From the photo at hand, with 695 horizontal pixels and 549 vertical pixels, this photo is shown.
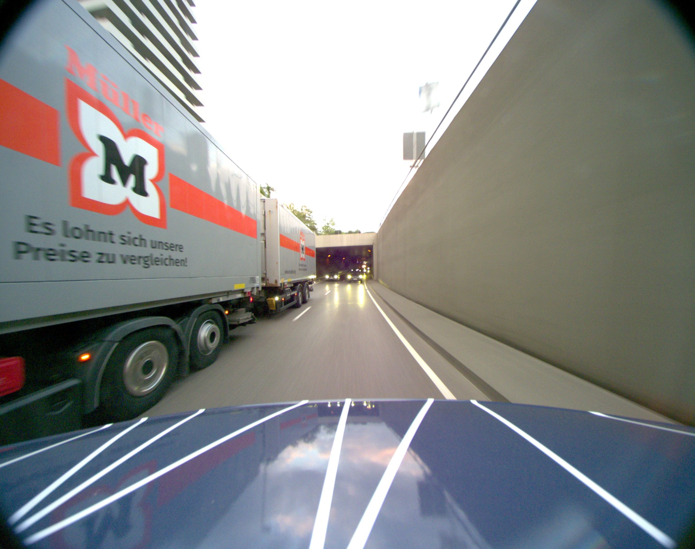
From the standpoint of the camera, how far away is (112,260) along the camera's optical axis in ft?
7.90

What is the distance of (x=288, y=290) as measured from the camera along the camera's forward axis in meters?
9.17

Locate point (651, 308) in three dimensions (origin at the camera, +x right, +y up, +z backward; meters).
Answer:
(2.57, -0.26, -2.07)

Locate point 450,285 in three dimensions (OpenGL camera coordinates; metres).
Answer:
(2.61, -0.22, -6.26)

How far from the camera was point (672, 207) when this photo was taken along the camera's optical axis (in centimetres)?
195

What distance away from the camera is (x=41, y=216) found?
1851mm

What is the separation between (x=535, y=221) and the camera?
3.40m

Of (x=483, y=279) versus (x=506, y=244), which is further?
(x=483, y=279)

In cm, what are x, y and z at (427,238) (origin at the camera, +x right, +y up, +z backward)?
(269, 133, -840)

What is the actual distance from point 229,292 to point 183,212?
1698 mm

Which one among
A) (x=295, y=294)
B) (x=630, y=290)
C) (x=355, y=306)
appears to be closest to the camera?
(x=630, y=290)

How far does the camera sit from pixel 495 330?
424 centimetres

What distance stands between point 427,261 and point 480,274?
11.3ft

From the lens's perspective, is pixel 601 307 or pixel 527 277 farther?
pixel 527 277

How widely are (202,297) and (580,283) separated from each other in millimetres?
5006

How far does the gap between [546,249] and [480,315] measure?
1974 mm

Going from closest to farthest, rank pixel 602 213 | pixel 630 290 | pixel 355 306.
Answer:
pixel 630 290 → pixel 602 213 → pixel 355 306

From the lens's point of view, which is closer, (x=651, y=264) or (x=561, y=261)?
(x=651, y=264)

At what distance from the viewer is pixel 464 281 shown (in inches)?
219

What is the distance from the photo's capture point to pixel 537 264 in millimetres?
3371

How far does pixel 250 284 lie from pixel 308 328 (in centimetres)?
259

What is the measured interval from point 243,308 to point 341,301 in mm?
8565

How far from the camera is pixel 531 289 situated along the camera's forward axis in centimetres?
346
